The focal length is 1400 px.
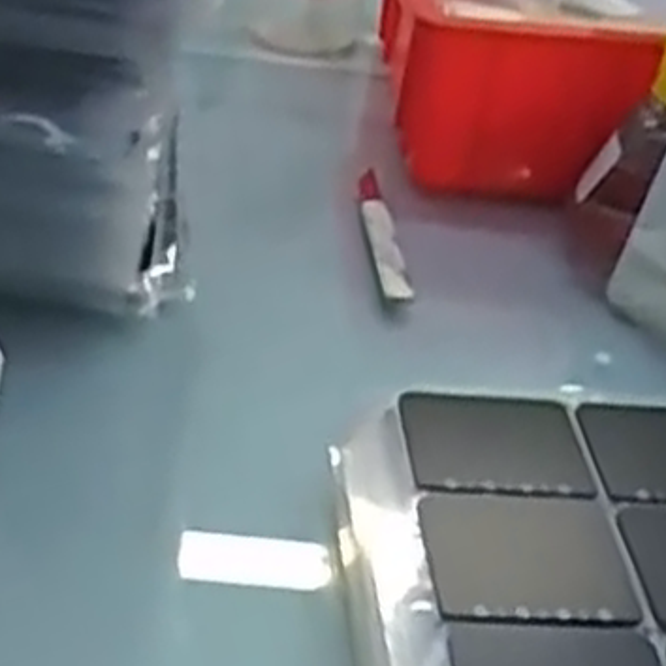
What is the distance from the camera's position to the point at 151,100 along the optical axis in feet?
1.482

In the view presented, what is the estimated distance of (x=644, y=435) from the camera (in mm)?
471

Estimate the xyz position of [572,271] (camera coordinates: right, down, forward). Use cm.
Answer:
(9.9, -2.5, 58.5)

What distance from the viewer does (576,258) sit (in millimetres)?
597

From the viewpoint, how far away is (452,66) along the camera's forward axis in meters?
0.597

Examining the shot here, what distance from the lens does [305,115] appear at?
29.01 inches

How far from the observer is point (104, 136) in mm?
454

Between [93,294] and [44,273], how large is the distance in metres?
0.020

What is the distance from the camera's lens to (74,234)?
477 millimetres

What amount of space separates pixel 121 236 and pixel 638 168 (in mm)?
223

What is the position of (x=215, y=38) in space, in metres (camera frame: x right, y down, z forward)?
(-0.062, -0.155, 0.734)

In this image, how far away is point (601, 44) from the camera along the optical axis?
0.575m

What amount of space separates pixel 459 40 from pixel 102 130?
19.5cm

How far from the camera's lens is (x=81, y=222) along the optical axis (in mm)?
474

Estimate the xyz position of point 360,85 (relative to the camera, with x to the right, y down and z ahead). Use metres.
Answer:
(0.014, -0.132, 0.750)

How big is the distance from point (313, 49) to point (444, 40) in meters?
0.169
